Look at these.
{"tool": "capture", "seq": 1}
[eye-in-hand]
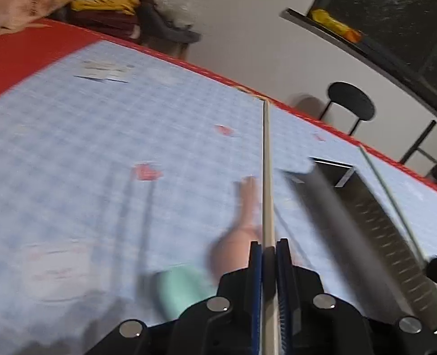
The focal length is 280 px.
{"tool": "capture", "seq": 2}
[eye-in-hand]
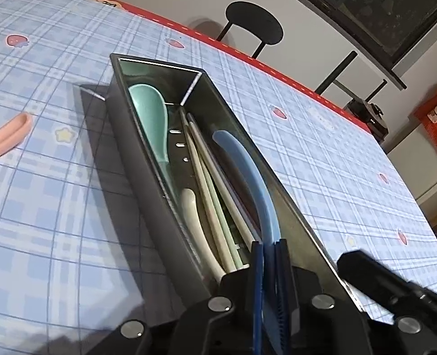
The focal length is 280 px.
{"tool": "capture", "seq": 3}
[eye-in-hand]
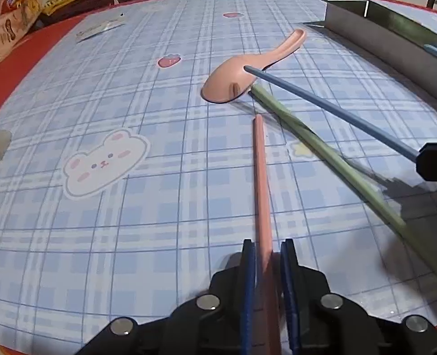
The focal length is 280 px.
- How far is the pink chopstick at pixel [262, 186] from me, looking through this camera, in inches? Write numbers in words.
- Six inches
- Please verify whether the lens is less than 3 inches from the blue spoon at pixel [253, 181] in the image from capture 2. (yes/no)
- No
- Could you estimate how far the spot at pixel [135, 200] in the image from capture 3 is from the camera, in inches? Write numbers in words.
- Six inches
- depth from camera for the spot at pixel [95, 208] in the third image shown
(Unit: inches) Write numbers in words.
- Six inches
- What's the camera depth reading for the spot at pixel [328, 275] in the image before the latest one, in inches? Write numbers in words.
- Six inches
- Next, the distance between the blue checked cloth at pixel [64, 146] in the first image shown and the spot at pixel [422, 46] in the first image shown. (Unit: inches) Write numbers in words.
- Sixty-seven inches
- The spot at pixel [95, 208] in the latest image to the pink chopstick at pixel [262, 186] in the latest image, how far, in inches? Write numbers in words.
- Four inches
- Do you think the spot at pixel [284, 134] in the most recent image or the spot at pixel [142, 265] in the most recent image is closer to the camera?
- The spot at pixel [142, 265] in the most recent image
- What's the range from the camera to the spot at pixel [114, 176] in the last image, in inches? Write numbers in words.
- Seven inches
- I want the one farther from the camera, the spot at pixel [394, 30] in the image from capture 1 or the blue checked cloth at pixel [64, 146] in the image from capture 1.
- The spot at pixel [394, 30] in the image from capture 1
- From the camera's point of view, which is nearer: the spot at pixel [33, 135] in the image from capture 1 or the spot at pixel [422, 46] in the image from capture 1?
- The spot at pixel [33, 135] in the image from capture 1
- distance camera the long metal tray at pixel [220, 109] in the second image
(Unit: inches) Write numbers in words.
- Nine inches
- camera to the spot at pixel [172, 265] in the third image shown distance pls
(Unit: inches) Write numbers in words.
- Five inches
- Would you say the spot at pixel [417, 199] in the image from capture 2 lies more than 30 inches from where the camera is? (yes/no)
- Yes
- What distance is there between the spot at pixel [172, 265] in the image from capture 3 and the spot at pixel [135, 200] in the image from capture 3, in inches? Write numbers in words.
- Two inches
